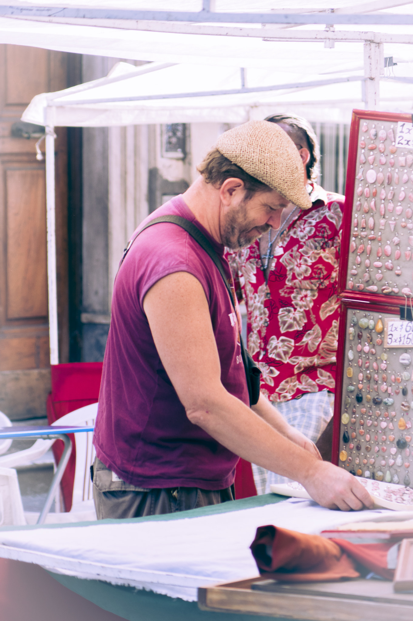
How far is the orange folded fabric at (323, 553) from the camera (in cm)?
388.7
